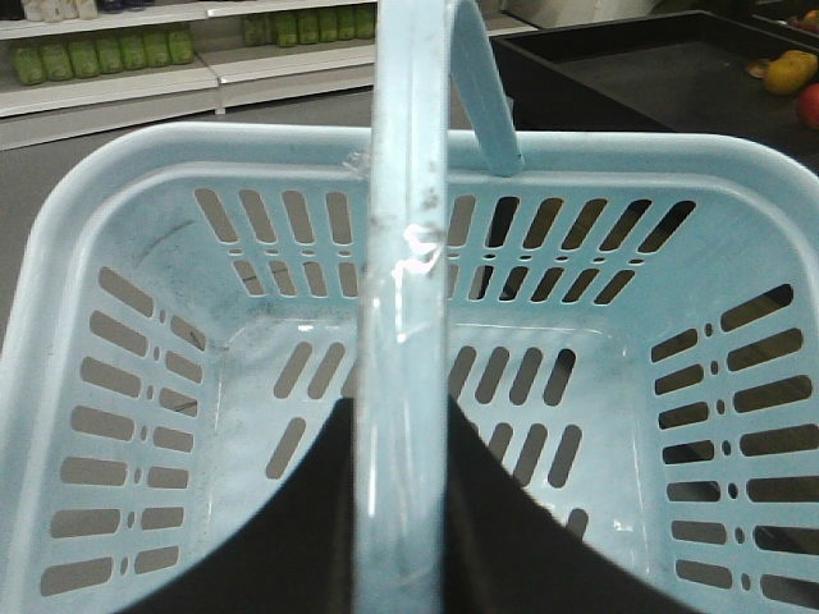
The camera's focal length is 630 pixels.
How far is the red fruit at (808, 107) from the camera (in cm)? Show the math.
Real size ~ 8.0 cm
Opposite edges: (808, 86), (808, 125)
Size in the image = 125 - 86 = 39 px
Depth = focal length * real size / size in the image = 630 * 8.0 / 39 = 129.2 cm
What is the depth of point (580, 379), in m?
0.329
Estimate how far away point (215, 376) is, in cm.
32.7
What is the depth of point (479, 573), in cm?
6.8
